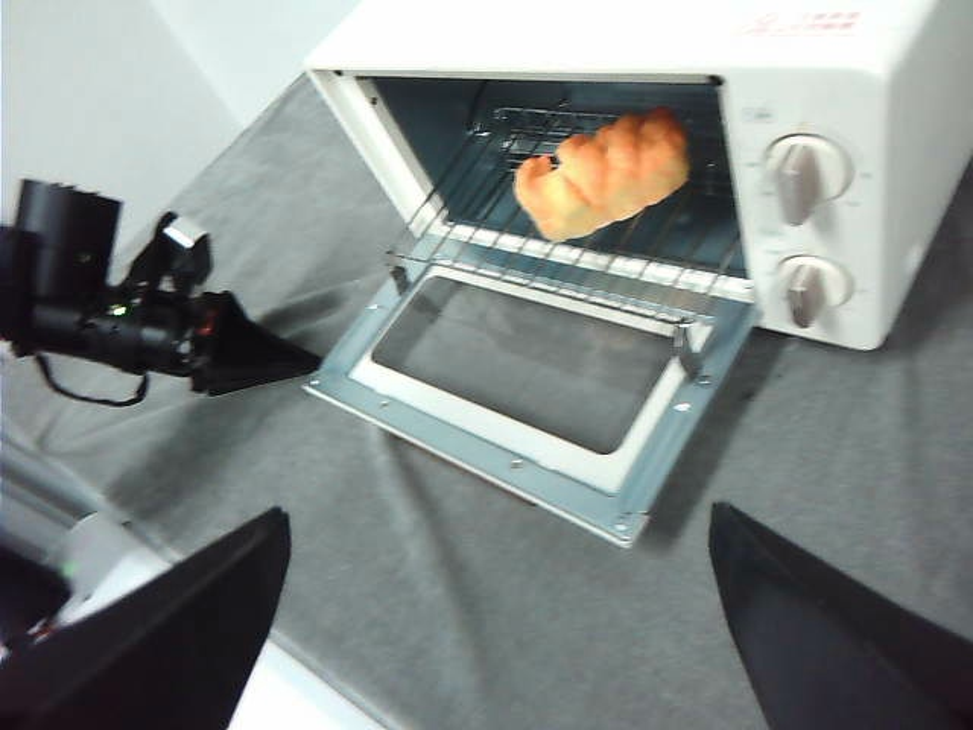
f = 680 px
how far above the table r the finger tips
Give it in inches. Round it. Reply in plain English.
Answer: I'd estimate 10 inches.
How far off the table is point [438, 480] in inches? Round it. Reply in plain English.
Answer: It's 0 inches up.
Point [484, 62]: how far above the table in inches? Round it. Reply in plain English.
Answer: Its height is 8 inches.
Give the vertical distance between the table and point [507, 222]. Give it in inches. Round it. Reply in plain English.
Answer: Its height is 2 inches.
